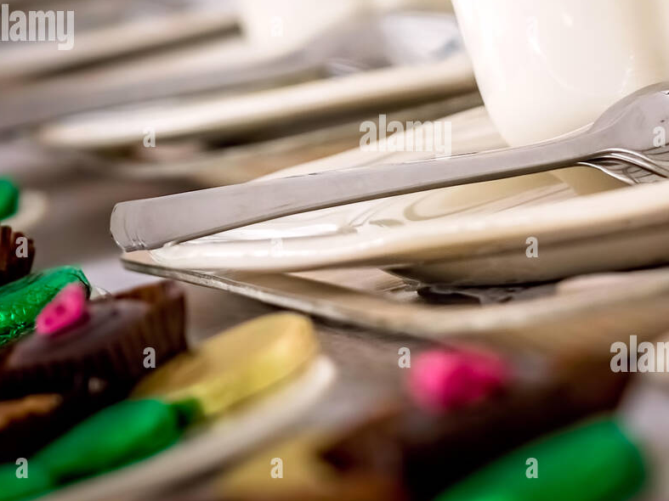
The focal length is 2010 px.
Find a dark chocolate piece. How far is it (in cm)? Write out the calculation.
Position in the image: (471, 429)
Edge pixels: (334, 466), (621, 382)
Size in pixels = sqrt((621 - 334)^2 + (466 - 382)^2) = 299 px
Actual size ≈ 4.6 cm
Depth = focal length * actual size / size in pixels = 2010 * 4.6 / 299 = 30.9 cm
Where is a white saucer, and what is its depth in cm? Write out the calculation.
Position in the image: (257, 105)
Edge pixels: (39, 138), (473, 75)
Size in pixels = sqrt((473 - 39)^2 + (138 - 75)^2) = 439 px
Actual size ≈ 10.9 cm
Depth = focal length * actual size / size in pixels = 2010 * 10.9 / 439 = 49.9 cm
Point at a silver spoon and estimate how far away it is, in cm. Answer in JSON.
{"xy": [603, 145], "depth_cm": 37.8}
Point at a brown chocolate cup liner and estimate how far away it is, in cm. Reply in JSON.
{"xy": [104, 359], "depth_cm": 35.8}
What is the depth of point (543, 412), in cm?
31.2
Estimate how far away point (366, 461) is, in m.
0.31
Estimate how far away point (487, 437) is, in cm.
31.1
